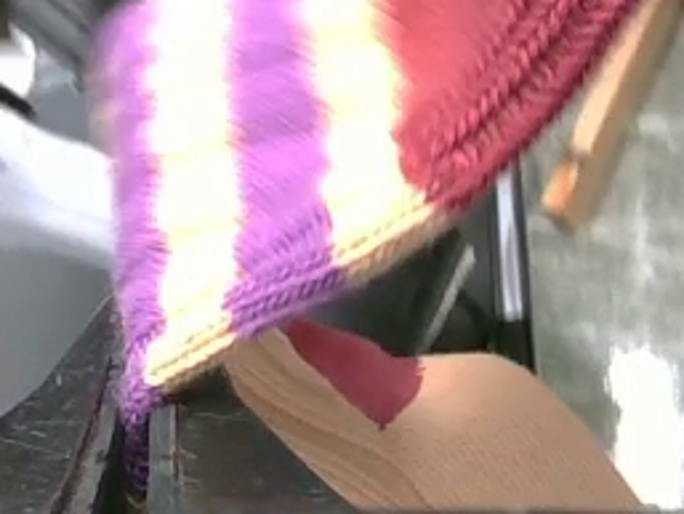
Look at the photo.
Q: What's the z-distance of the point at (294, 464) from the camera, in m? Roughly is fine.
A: 0.09 m.
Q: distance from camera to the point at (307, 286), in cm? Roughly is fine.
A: 11 cm.
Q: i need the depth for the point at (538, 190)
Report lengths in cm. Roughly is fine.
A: 53 cm.
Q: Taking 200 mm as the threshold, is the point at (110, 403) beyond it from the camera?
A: No.
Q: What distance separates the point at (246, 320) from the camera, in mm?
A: 109 mm.
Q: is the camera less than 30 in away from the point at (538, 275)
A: Yes.
